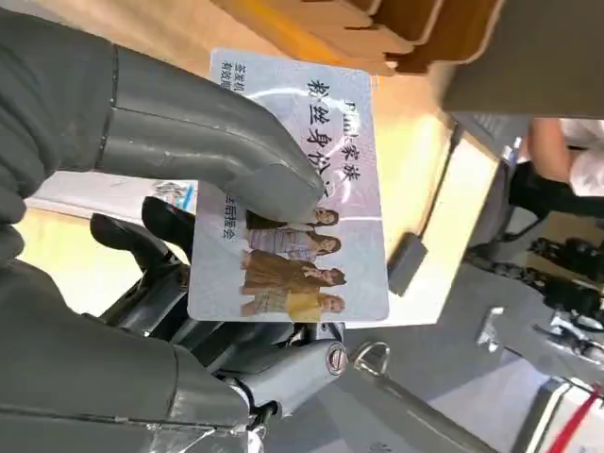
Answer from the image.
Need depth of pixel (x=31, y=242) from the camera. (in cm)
22.1cm.
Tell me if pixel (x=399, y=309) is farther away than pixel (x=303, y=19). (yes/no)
Yes.
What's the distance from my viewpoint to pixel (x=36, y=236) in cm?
22.2cm.
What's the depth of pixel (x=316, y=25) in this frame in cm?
21.6cm.
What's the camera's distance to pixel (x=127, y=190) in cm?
24.4cm.
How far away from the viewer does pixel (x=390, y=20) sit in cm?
21.4cm.
